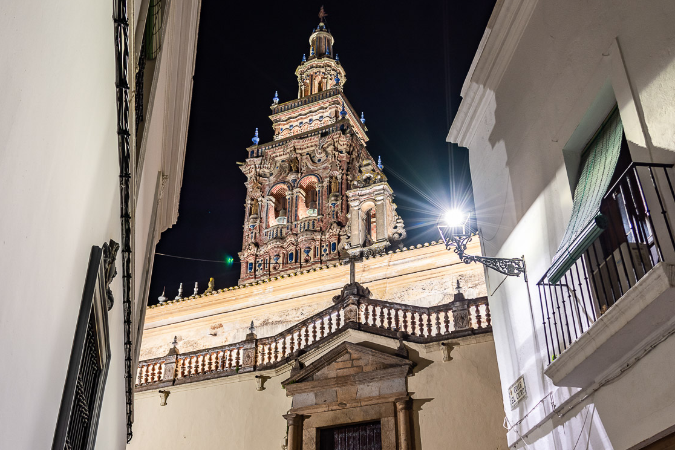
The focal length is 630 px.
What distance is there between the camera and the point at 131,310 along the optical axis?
6.97 m

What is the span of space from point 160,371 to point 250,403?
3061 mm

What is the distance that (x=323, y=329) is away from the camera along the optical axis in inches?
549

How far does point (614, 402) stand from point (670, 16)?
299 cm

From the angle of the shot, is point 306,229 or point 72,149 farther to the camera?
point 306,229

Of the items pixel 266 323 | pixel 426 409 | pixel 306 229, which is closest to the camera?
pixel 426 409

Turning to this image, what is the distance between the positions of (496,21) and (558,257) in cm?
358

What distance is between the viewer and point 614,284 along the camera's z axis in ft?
17.1

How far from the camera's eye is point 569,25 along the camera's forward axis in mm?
6385

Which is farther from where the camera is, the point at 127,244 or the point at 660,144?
the point at 127,244

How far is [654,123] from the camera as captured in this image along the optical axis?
4.85m

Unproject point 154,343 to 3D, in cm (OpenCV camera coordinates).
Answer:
(-669, 435, 2293)

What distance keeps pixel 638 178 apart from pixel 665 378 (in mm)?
1412

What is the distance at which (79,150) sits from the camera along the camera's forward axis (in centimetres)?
327

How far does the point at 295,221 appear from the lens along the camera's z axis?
3224 centimetres

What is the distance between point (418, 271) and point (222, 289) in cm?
738

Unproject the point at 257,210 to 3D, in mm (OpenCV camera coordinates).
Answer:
(-4367, -798, 34254)

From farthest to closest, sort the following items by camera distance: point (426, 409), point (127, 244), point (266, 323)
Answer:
point (266, 323) > point (426, 409) > point (127, 244)

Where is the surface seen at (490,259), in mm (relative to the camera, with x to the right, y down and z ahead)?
(1705, 383, 6996)

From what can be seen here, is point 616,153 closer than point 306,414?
Yes

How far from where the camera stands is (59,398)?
3.65m

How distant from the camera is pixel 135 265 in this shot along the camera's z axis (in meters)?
7.17

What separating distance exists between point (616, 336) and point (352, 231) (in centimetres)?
2422
